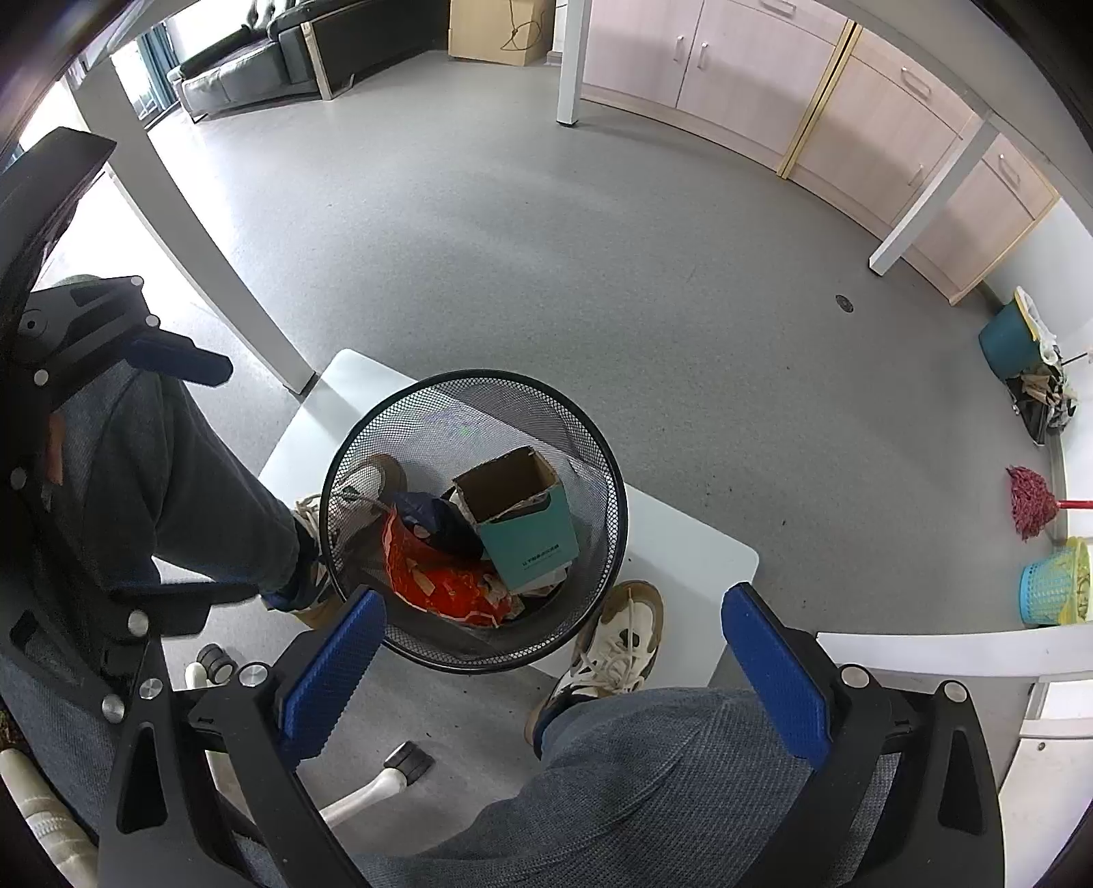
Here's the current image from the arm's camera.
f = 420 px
<question>How long do you think the teal cardboard box located at (525,544) is? [centimeters] Reply in plain English.</question>
<answer>I make the teal cardboard box located at (525,544) about 11.8 centimetres.</answer>
<question>Check whether the teal cardboard box located at (525,544) measures more than 20 centimetres from side to side. Write 1 for yes and 0 for no.</question>
<answer>0</answer>
